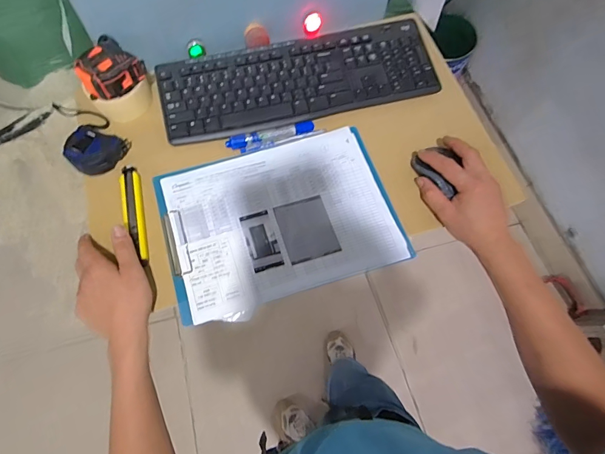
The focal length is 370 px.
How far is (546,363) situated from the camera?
1.517 ft

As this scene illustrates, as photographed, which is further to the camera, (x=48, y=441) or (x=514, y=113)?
(x=514, y=113)

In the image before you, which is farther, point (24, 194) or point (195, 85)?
point (24, 194)

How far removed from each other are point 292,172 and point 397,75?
9.43 inches

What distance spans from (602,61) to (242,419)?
1.708m

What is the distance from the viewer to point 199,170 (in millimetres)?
542

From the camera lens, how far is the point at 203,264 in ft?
1.607

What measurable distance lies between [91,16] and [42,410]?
1.623 metres

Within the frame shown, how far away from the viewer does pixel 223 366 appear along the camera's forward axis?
4.686 feet

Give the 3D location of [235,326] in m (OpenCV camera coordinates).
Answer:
(-0.268, 0.392, 1.457)

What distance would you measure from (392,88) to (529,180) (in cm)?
136.5

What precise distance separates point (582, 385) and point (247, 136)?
51.2cm

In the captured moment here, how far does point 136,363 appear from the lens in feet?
1.331

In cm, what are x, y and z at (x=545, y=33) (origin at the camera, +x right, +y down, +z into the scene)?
(88.3, -70.8, 143.6)

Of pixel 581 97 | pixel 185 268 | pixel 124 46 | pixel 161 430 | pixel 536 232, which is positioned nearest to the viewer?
pixel 161 430

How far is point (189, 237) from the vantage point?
1.649 feet

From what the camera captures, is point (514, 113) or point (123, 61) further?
point (514, 113)

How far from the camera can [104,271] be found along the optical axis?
430mm

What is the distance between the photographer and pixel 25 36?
1810 mm

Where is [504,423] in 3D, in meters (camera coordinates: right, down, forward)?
(0.708, 0.694, 1.379)

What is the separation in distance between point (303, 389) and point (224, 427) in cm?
32.4

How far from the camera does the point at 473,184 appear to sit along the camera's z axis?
0.498m

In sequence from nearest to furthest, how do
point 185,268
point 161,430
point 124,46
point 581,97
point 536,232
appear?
point 161,430 → point 185,268 → point 124,46 → point 581,97 → point 536,232
